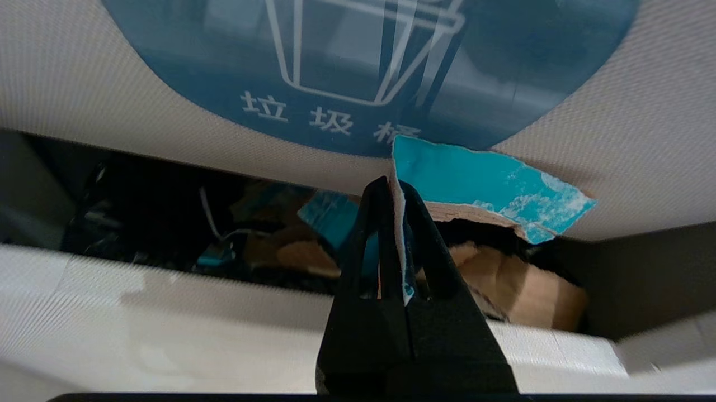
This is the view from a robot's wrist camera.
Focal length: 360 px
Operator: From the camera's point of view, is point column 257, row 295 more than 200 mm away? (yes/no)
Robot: no
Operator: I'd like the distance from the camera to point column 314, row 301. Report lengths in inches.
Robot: Maybe 6 in.
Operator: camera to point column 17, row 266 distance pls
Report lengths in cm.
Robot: Approximately 14 cm.
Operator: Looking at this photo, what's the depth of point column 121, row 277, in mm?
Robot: 144 mm.
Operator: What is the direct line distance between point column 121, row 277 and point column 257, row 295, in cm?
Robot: 5 cm or so.
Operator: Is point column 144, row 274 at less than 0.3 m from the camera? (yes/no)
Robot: yes
